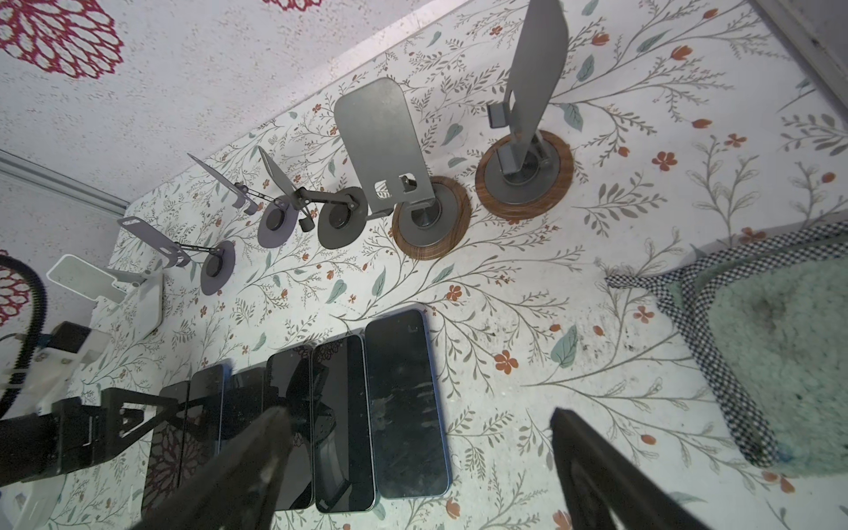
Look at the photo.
The approach-axis offset between the TCP and the phone at x=407, y=431 is 0.11 m.
For the TCP to aim directly at the phone at x=407, y=431, the required in-plane correction is 0.01 m left and 0.16 m down.
